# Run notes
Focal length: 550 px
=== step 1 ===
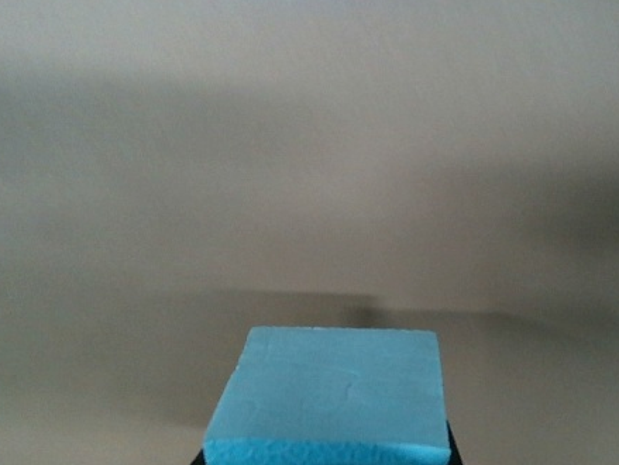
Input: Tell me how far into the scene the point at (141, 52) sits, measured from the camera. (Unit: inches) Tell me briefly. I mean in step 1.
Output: That's 7.8 in.
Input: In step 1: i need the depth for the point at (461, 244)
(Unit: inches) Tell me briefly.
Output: I'd say 8.1 in.
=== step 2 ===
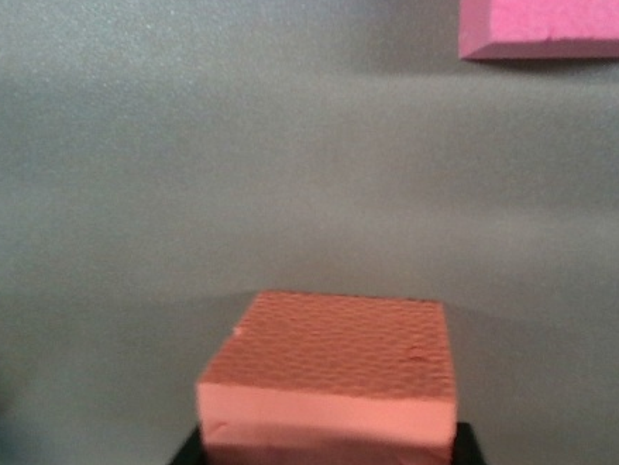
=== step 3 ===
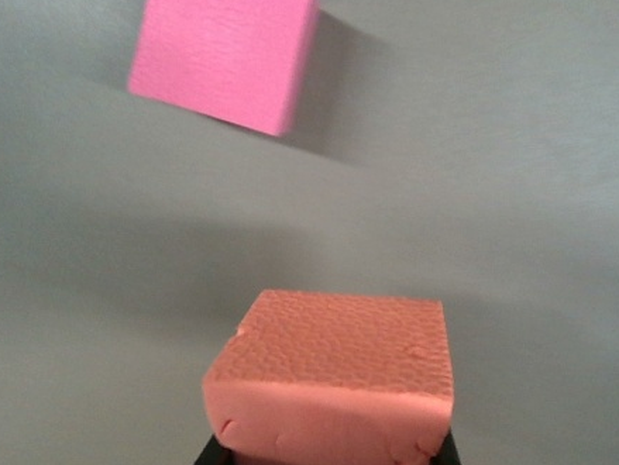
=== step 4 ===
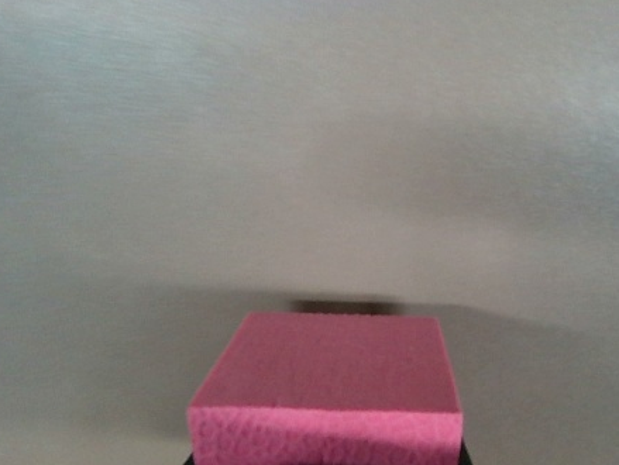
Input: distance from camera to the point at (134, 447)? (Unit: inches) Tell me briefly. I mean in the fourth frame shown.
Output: It's roughly 8.6 in from the lens.
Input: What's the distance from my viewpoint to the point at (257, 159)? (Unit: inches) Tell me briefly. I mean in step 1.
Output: Approximately 8.1 in.
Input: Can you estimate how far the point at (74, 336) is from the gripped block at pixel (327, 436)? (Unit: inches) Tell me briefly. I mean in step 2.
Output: Somewhere around 4.5 in.
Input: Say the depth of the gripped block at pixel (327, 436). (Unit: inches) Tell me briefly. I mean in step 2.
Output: Looks like 4.9 in.
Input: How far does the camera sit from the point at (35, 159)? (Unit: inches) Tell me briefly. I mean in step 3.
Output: Depth: 11.5 in.
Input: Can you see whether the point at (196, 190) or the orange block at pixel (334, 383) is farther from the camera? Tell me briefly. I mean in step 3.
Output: The point at (196, 190), I'd say.
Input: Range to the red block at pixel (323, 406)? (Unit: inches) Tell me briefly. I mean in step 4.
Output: That's 4.5 in.
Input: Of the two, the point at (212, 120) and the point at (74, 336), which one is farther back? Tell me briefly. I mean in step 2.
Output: Farther: the point at (74, 336)
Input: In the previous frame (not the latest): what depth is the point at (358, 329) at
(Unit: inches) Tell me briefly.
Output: It's roughly 6.0 in from the lens.
